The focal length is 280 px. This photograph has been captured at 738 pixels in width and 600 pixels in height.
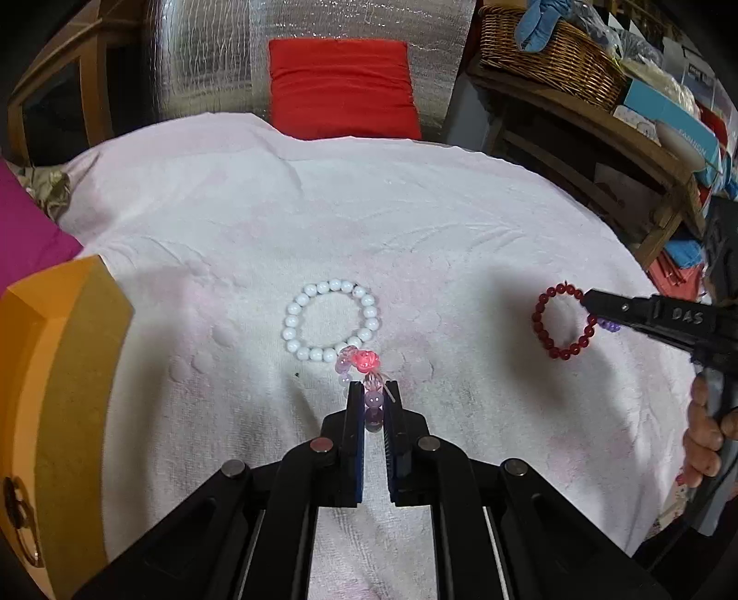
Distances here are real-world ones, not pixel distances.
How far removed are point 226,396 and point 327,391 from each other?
6.5 centimetres

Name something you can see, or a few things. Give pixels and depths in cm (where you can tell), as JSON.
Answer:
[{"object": "white bracelet", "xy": [330, 321]}, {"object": "pink-and-purple bracelet", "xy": [365, 369]}, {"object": "towel", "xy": [461, 222], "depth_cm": 30.3}]

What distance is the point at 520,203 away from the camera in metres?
0.386

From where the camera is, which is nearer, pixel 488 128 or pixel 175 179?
pixel 175 179

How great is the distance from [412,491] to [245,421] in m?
0.118

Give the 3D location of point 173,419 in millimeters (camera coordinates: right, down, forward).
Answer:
(-121, 64, 137)

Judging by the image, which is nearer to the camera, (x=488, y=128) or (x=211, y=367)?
(x=211, y=367)

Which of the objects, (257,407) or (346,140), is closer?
(257,407)

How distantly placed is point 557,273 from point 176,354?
0.375 m

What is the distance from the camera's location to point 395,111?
0.607m

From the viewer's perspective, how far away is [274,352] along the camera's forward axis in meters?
0.182

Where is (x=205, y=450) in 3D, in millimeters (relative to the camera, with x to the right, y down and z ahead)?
(-94, 77, 131)

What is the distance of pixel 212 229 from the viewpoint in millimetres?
257

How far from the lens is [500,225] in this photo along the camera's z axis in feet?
1.030

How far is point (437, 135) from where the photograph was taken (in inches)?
34.42

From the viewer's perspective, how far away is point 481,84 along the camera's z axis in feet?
2.280

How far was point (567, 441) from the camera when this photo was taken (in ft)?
0.505

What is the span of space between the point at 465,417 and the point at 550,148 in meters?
1.086
